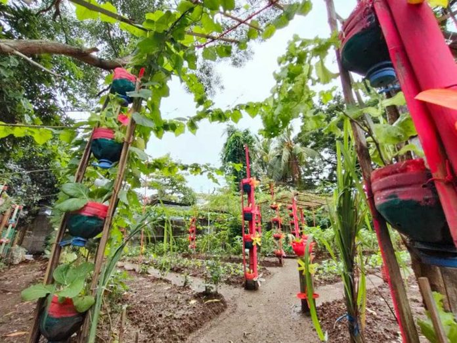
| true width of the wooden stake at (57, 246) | 1.7 in |
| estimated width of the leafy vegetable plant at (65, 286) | 11.7 in |
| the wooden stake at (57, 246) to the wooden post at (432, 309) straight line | 60.3 in |
